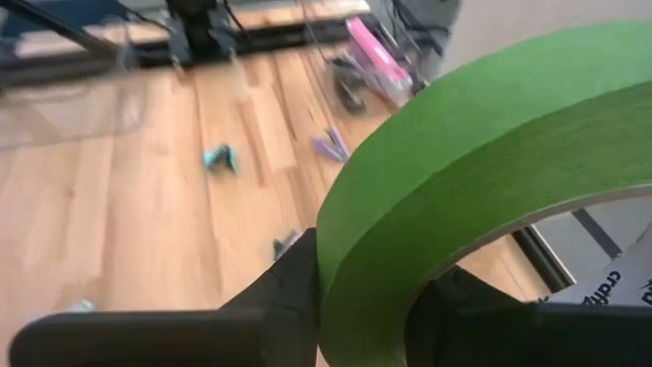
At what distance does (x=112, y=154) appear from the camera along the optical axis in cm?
51.3

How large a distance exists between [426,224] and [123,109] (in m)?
0.643

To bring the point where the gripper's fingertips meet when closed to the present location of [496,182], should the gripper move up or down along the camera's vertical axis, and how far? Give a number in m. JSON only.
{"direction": "up", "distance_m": 0.019}

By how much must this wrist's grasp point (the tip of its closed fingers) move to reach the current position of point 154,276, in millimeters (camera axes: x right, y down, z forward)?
(-217, 93, 292)

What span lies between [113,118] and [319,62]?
0.392 meters

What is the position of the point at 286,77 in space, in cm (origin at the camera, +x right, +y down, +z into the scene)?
(-7.1, -20.8, 64.1)

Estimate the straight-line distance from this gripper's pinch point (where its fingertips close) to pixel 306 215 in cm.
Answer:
35.3

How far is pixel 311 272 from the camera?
7.4 cm

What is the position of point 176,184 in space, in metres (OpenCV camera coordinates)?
(-0.215, -0.002, 0.484)

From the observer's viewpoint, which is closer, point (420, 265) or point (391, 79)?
point (420, 265)

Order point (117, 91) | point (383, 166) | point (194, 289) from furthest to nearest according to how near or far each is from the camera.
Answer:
point (117, 91), point (194, 289), point (383, 166)

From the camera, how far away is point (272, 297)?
62 mm

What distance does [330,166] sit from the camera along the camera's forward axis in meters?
0.512

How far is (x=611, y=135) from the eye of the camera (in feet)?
0.164

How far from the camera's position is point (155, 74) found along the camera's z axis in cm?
63.4

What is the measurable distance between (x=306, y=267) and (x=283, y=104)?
21.58 inches

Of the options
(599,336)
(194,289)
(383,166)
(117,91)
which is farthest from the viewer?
(117,91)

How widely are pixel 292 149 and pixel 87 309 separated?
33.5 cm

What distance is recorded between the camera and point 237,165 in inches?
19.97

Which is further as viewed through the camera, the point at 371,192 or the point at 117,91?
the point at 117,91

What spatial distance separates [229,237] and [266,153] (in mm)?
152

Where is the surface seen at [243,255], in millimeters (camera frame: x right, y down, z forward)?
(-101, 89, 422)

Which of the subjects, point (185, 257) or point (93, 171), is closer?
point (185, 257)

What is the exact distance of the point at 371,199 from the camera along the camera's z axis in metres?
0.064

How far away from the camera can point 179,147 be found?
526 millimetres

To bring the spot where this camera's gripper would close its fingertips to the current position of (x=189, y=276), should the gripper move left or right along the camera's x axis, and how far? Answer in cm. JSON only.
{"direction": "left", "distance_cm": 17.4}

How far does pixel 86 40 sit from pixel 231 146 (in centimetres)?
33.1
